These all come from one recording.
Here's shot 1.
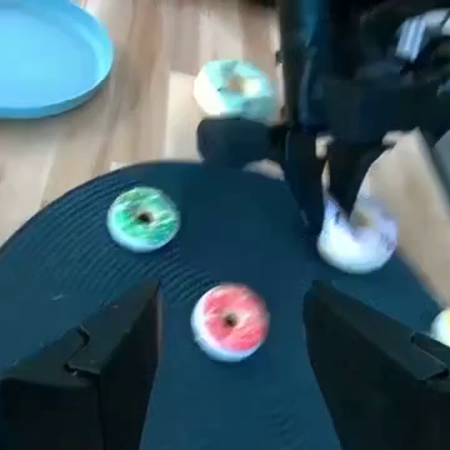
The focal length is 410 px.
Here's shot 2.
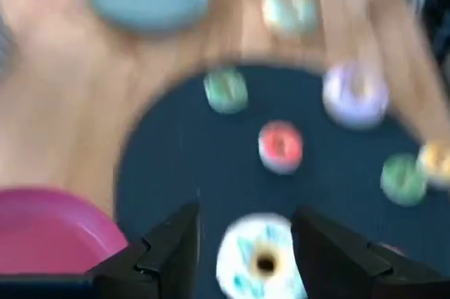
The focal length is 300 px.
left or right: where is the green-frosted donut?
right
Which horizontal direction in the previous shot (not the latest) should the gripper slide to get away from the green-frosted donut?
right
